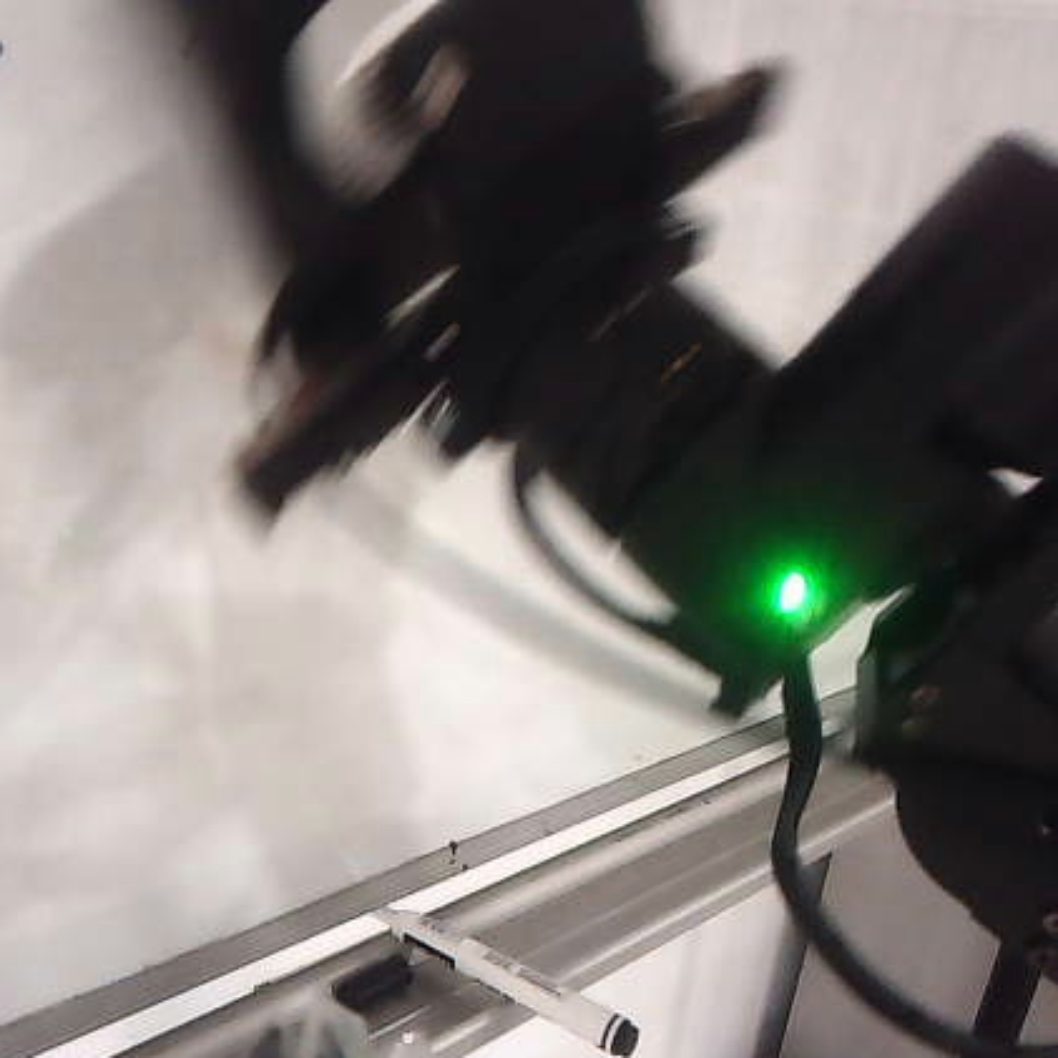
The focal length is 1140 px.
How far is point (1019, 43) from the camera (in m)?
0.573
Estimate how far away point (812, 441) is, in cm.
23.5
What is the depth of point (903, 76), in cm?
52.3
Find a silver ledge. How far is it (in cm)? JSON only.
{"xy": [202, 971], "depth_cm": 45.6}
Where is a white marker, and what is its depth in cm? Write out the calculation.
Position in the image: (508, 971)
Edges: (388, 910), (635, 1046)
Apparent size = sqrt((635 - 388)**2 + (1046 - 910)**2) = 282 px
Real size ~ 11.9 cm
Distance from the camera = focal length * real size / apparent size = 1140 * 11.9 / 282 = 48.1 cm
